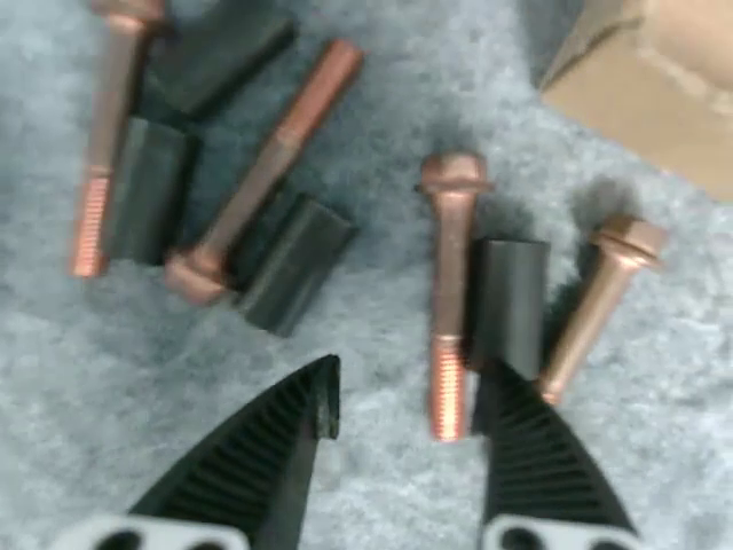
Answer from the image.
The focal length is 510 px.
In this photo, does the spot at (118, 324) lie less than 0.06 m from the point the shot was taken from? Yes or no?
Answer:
no
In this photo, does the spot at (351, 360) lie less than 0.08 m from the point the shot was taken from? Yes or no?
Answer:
no
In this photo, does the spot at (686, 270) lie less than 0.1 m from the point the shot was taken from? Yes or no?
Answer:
no
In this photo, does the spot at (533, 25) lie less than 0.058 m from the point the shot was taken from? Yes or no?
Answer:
no
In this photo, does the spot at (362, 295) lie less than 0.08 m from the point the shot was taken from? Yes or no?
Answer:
no
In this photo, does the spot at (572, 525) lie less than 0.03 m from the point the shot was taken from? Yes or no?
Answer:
no
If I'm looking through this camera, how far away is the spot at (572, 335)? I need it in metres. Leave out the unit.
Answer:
0.130
